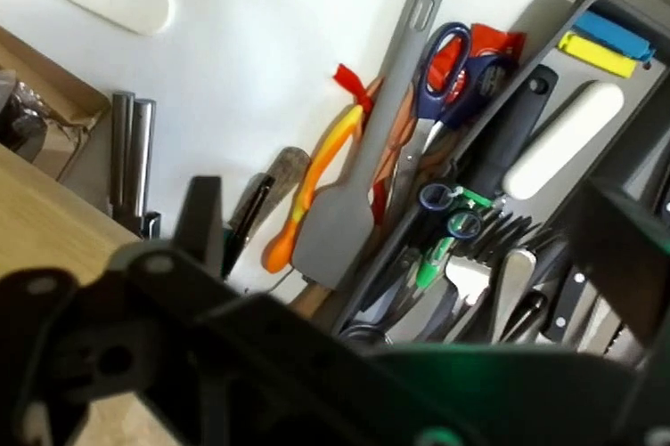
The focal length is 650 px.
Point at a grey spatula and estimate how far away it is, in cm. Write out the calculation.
Position in the image: (335, 229)
Edges: (311, 280), (428, 33)
Size in the image = √((428 − 311)² + (280 − 33)²) = 273 px
Actual size ≈ 22.5 cm
Distance from the camera = focal length × actual size ÷ size in the image = 650 × 22.5 ÷ 273 = 53.6 cm
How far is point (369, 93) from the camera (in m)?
0.529
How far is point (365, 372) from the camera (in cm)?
8.1
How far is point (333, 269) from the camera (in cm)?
54.9
